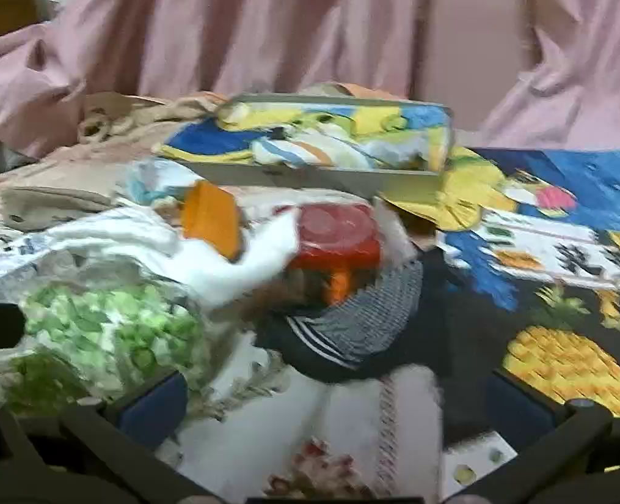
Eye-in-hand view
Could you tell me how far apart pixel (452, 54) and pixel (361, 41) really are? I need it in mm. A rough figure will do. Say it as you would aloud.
one hundred ninety millimetres
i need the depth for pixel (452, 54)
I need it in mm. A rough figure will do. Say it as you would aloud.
eight hundred eighteen millimetres
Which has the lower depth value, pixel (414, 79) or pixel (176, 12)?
pixel (176, 12)
